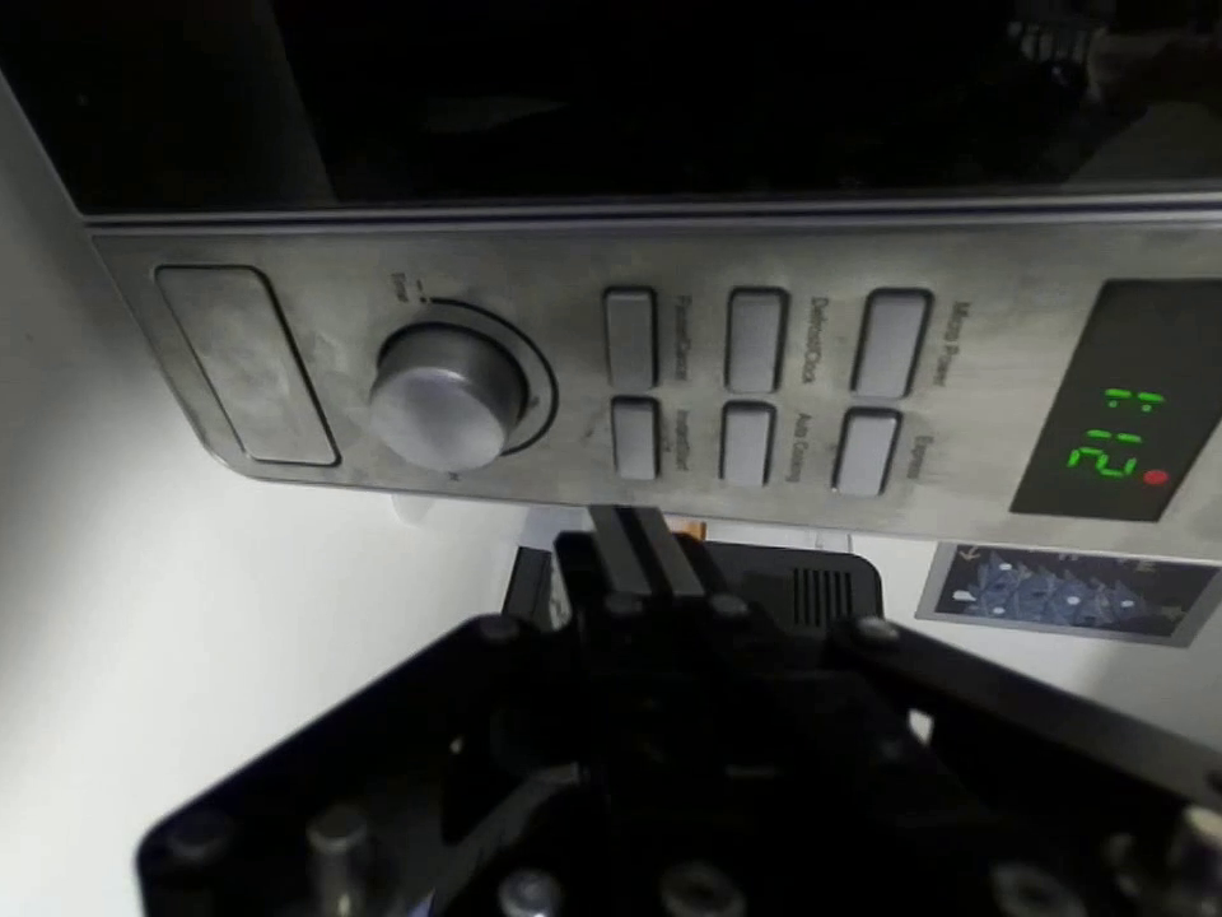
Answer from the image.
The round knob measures 2.8 centimeters across.
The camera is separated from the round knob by 17.3 centimeters.
